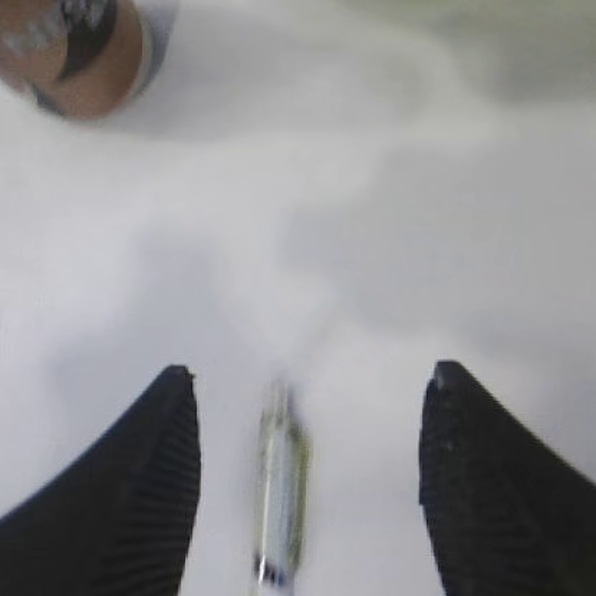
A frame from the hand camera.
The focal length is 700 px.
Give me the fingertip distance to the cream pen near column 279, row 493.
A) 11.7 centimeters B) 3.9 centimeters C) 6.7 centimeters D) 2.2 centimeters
A

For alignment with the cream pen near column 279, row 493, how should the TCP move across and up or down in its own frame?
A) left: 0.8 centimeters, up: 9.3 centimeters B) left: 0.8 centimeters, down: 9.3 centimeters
B

